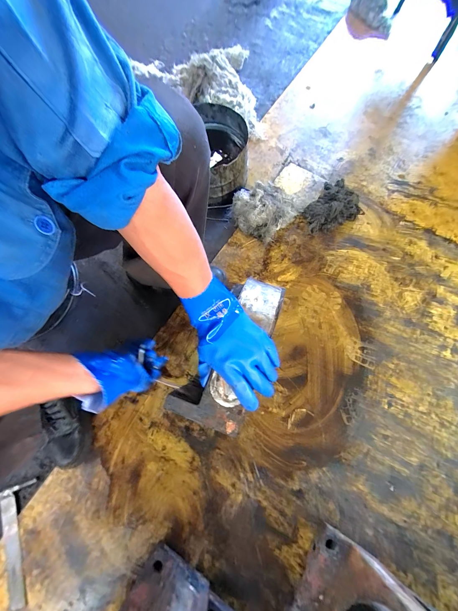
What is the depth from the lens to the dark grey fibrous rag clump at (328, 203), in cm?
75.4
